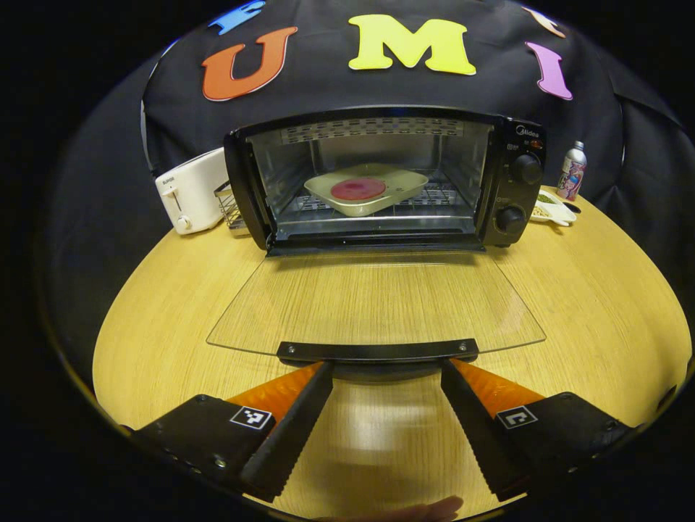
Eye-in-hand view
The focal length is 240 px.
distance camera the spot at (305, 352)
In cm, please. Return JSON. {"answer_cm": 15.9}
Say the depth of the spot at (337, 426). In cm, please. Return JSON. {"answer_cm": 13.3}
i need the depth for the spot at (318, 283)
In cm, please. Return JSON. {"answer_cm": 26.1}
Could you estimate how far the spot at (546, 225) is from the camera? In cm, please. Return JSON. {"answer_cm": 28.4}
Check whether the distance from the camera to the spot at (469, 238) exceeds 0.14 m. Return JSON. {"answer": true}
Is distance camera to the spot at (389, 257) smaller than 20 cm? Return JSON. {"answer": false}
